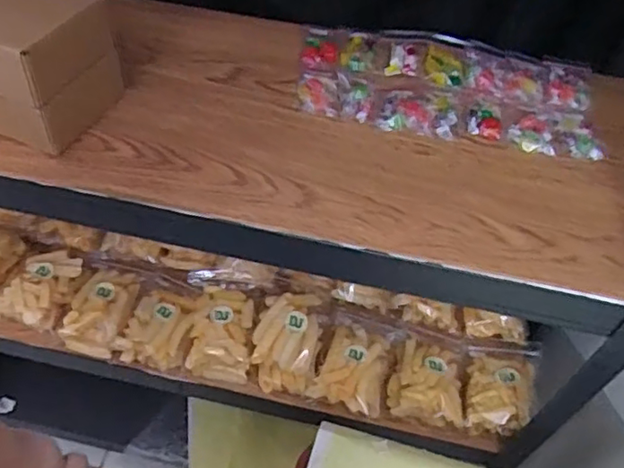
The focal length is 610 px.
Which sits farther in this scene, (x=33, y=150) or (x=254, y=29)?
(x=254, y=29)

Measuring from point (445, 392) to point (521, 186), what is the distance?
31.0 centimetres

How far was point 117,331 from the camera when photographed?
0.79 meters

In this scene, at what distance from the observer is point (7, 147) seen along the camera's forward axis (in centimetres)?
54.8

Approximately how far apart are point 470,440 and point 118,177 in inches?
21.50

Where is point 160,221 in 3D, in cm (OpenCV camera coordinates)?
(-13.4, -1.2, 53.7)

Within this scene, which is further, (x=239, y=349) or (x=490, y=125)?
(x=239, y=349)

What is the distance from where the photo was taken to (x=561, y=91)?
631 millimetres

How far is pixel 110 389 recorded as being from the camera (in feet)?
3.78

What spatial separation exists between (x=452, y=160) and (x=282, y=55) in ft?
0.73

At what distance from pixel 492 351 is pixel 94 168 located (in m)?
0.57

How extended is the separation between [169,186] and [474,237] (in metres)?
0.27

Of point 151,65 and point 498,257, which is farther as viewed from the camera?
point 151,65

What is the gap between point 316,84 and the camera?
0.63 metres

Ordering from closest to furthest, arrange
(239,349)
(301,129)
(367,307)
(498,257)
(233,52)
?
(498,257)
(301,129)
(233,52)
(239,349)
(367,307)

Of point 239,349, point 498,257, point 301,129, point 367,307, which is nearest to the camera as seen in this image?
point 498,257

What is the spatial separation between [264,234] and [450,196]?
174 millimetres

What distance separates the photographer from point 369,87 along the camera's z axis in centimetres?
62.6

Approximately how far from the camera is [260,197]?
0.54 m

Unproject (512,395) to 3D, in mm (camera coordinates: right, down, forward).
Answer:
(246, 199, 748)

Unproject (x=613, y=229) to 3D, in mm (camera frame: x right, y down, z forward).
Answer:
(262, -4, 530)

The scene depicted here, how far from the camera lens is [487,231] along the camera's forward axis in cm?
52.9

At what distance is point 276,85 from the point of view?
2.092 feet
